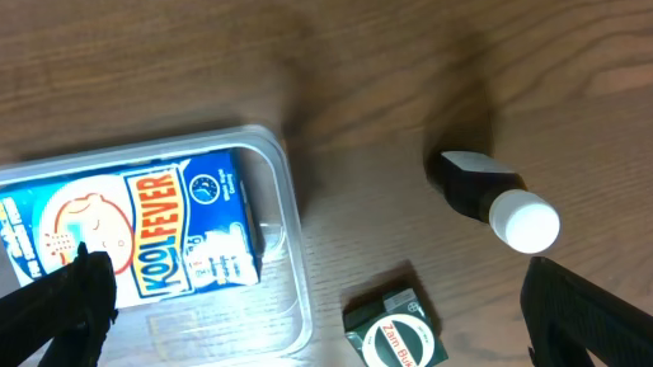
(1) If the end effector should aim straight at the container at (x=233, y=326), what in-plane move is needed? Roughly is fine.
Solution: It needs 7cm left and 22cm down.
(2) How much further along its pointing direction must the tool tip go to reach the level of the container at (x=233, y=326)? Roughly is fine.
Solution: That'd be 18cm.
(3) How far is the white cap beyond where the jaws currently end, along the gripper axis? Roughly is fine.
Solution: 11cm or so.
(4) Would you need to slide right to line up with the white cap? (yes/no)
Solution: yes
